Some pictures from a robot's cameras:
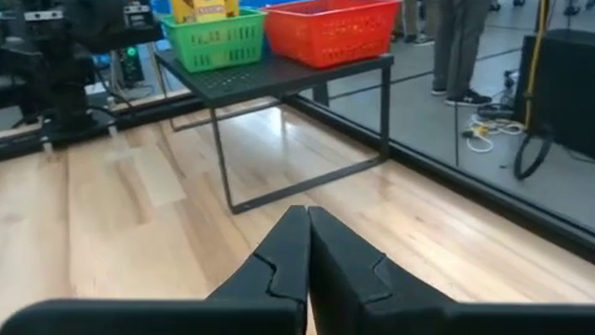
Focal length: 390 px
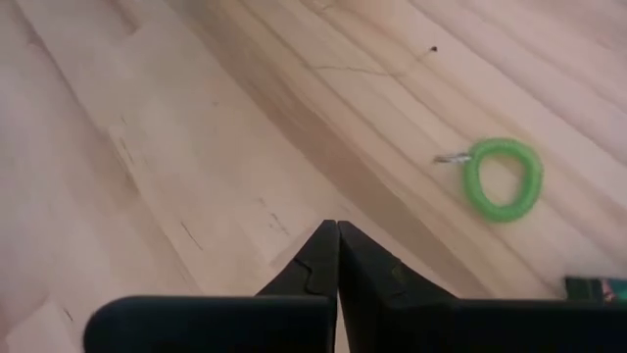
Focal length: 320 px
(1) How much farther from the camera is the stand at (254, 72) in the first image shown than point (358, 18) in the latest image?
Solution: 17.7 cm.
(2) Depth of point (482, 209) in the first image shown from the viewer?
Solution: 40.8 cm.
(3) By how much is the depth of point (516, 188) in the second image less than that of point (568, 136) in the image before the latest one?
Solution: 194.8 cm.
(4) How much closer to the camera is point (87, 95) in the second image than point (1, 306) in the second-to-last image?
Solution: 5.8 cm.
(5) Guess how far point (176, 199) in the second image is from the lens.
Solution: 23.2 cm.
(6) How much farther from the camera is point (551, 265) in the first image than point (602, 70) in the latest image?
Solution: 12.3 cm.
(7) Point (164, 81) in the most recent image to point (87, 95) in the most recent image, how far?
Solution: 7.4 cm.
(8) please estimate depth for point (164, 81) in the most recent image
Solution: 26.5 cm.
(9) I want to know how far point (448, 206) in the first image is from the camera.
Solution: 41.6 cm.
